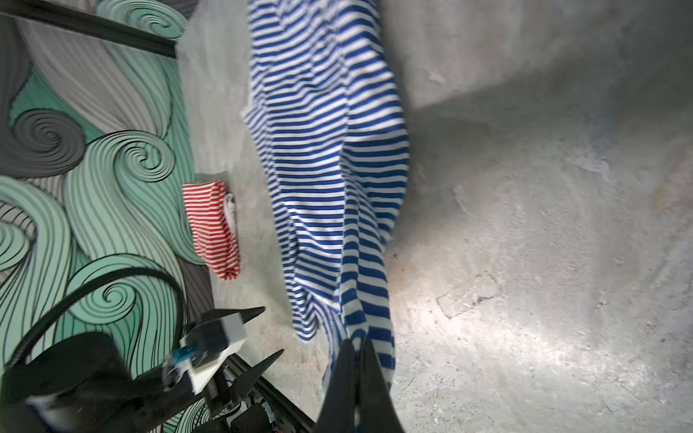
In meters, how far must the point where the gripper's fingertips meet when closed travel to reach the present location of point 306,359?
0.34

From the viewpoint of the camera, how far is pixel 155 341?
1.975 feet

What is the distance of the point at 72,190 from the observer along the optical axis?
50.4 centimetres

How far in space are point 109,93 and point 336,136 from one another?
639 mm

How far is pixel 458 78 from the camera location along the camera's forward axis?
0.609 feet

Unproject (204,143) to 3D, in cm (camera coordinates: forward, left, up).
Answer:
(55.8, 34.7, 15.0)

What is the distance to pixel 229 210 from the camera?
48.0cm

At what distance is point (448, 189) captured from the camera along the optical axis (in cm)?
20.1

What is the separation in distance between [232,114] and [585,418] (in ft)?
1.82

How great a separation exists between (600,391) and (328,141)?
276 mm

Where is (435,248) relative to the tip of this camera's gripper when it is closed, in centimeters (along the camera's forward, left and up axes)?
(12.1, -7.1, 2.1)

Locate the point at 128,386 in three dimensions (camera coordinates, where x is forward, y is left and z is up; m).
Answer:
(0.244, 0.228, -0.163)

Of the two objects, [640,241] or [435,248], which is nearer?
[640,241]

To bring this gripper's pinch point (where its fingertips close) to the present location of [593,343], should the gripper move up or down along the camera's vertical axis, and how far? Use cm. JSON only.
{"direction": "down", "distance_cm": 2.6}

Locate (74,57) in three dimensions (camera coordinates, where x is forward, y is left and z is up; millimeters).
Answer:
(511, 590, 305)

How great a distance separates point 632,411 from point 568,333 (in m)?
0.05

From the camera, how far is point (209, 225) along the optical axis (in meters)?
0.49

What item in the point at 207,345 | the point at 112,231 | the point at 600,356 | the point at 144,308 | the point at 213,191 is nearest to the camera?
the point at 600,356

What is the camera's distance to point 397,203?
0.688 ft

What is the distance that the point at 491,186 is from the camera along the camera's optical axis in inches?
7.08

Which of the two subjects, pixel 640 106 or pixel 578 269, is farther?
pixel 578 269

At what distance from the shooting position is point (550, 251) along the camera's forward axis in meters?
0.16

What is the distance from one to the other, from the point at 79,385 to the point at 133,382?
5.9 centimetres

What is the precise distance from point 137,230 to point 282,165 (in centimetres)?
51.6

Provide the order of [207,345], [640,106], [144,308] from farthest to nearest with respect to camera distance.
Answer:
[144,308] → [207,345] → [640,106]

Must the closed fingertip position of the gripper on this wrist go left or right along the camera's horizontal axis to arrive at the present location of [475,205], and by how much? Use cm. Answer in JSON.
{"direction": "right", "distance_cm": 9.3}

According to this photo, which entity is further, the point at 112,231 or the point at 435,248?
the point at 112,231
